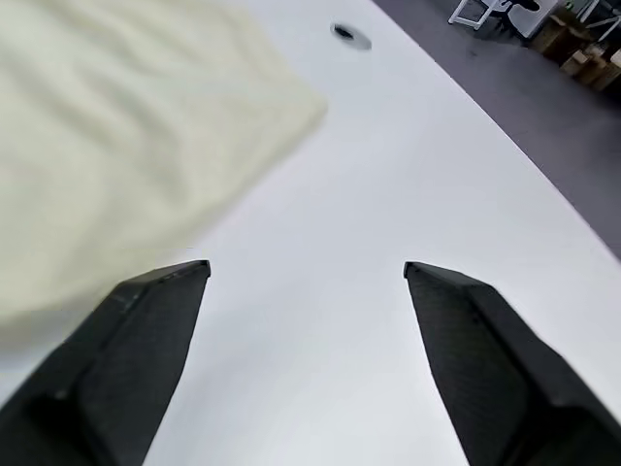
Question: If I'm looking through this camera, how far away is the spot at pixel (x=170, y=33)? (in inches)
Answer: ~9.7 inches.

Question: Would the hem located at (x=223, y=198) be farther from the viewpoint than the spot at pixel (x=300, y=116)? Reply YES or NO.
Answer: NO.

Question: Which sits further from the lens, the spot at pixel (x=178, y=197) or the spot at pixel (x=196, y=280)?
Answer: The spot at pixel (x=178, y=197).

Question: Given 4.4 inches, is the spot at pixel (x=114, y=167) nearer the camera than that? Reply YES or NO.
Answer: NO.

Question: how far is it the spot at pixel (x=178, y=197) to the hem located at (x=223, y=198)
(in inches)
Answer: ~1.0 inches.

